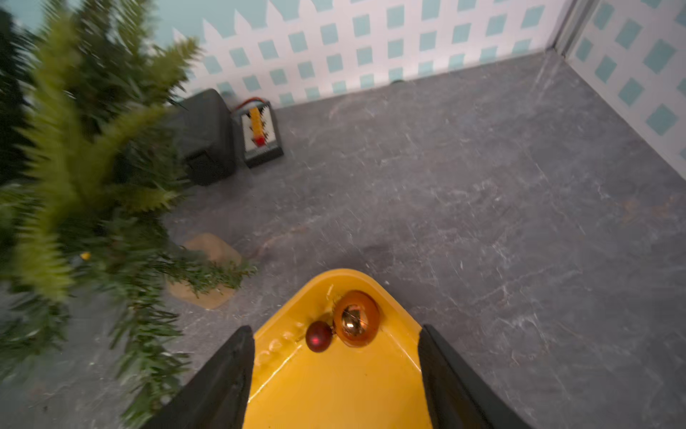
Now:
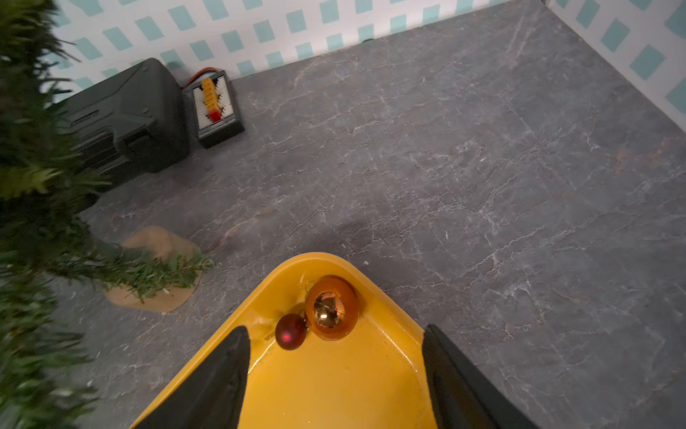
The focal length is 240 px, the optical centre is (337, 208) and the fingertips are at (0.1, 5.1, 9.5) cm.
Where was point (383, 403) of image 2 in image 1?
[396, 408]
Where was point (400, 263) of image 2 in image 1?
[418, 286]
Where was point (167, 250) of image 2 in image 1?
[218, 254]
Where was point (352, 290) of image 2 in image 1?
[374, 305]
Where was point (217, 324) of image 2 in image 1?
[253, 323]
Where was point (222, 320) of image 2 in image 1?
[260, 320]
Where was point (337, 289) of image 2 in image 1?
[362, 303]
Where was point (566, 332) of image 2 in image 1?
[569, 364]
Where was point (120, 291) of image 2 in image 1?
[180, 286]
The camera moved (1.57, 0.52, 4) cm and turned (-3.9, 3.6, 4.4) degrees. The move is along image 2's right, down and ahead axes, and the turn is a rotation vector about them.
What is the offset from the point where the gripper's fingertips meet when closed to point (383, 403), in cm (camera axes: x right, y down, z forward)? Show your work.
In image 1: (396, 408)
Lens distortion: small
Corrected for the turn = (396, 408) rotated by (3.9, -3.6, -4.4) degrees = (391, 375)
Parallax in y = 375 - 403 = -28 px
Pixels from centre = 375 - 208 = 167 px
Depth = (focal length · move down - pixels from centre · move ahead) / parallax = (240 · 0.52 - 167 · 4) / (-28) = (124.8 - 668) / (-28) = -543.2 / (-28) = 19.4 cm
Right of the camera ≈ 3.7 cm
Down from the camera ≈ 14.7 cm
Offset = (right, down, depth) - fingertips = (3.7, 14.7, 19.4) - (0.1, 5.1, 9.5) = (3.6, 9.6, 9.9) cm
Is that point where the fingertips would close? no
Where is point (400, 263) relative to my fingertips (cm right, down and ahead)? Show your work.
In image 1: (418, 286)
Lens distortion: small
Corrected for the turn = (418, 286) rotated by (3.9, -3.6, -4.4) degrees = (405, 261)
Parallax in x = 405 - 400 = 5 px, too small to triangulate
Depth by eye ≈ 24.3 cm
Right of the camera ≈ 6.4 cm
Down from the camera ≈ 5.2 cm
Offset = (right, down, depth) - fingertips = (6.4, 5.2, 24.3) - (0.1, 5.1, 9.5) = (6.3, 0.1, 14.8) cm
Is that point where the fingertips would close? no
